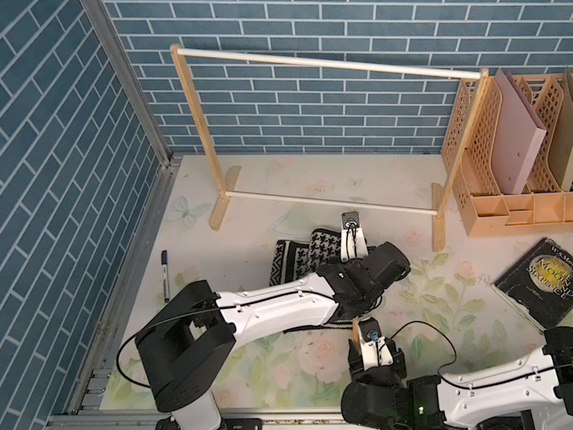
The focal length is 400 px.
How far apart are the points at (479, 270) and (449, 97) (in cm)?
46.8
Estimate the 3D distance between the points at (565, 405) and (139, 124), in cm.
115.4
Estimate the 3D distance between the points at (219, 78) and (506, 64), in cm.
75.2
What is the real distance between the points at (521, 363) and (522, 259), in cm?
55.6
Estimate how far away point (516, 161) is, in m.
0.963
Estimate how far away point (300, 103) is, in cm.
112.7
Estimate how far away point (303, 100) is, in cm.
111.8
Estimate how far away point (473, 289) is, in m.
0.963
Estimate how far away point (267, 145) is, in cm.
125.2
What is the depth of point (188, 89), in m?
0.843
